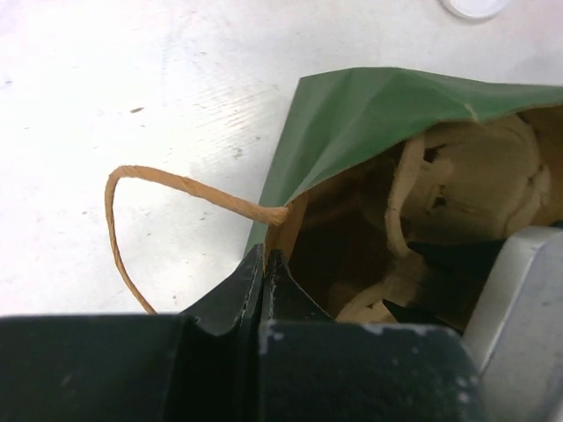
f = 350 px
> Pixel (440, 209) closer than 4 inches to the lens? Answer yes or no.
No
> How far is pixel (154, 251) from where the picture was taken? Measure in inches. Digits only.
15.2
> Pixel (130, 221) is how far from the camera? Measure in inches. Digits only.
14.8
